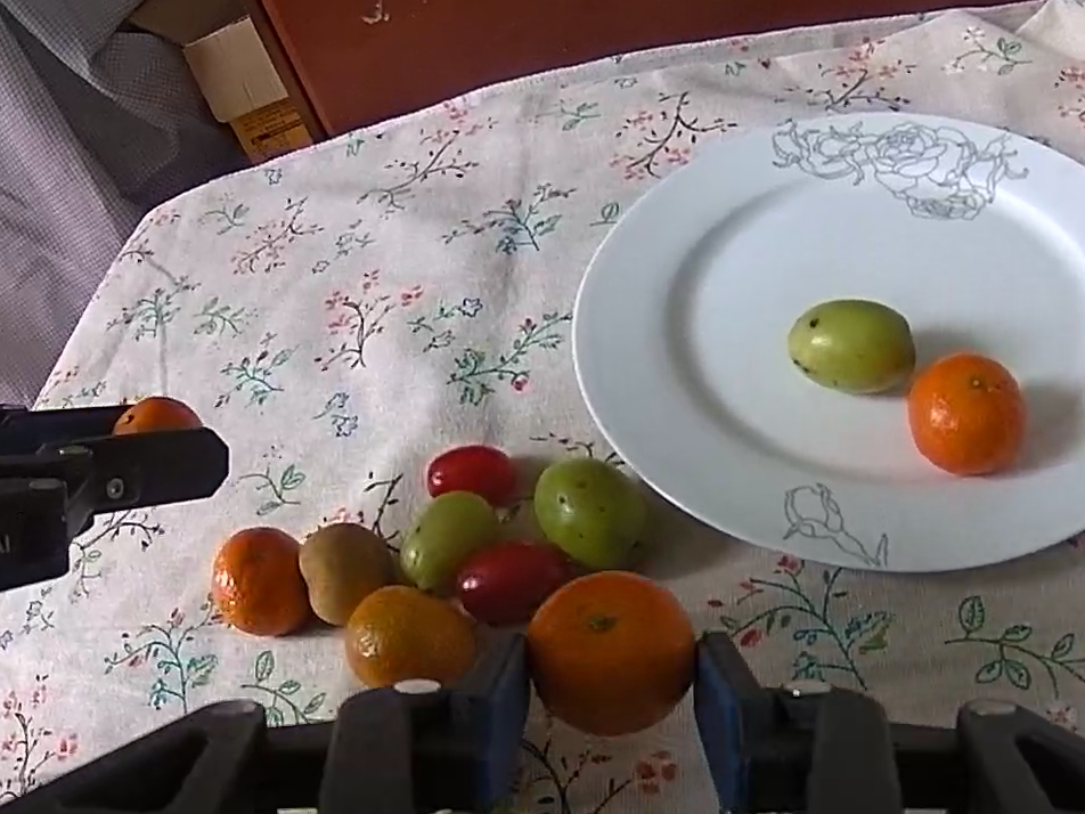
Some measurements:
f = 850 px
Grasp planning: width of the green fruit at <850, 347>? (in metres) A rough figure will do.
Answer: 0.04m.
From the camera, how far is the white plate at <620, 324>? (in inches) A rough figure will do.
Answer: 11in.
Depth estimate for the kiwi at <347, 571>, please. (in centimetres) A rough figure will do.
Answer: 23cm.
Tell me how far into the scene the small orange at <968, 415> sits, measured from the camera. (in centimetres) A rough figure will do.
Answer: 20cm.
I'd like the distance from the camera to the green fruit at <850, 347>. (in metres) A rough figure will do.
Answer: 0.23m.
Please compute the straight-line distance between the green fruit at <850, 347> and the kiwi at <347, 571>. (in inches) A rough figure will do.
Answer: 6in.
